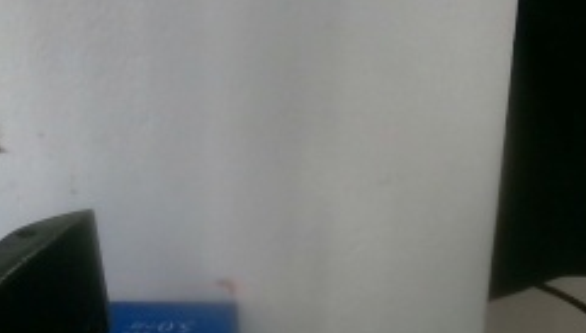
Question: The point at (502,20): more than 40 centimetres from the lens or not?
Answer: No.

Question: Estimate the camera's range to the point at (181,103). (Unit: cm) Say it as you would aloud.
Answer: Twenty-six centimetres.

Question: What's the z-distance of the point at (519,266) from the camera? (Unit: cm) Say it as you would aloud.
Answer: Thirty-nine centimetres.

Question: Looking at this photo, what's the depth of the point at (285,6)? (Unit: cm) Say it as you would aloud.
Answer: Twenty-five centimetres.

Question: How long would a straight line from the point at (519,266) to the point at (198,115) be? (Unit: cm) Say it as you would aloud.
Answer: Twenty-eight centimetres.

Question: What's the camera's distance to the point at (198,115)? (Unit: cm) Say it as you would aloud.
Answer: Twenty-seven centimetres.

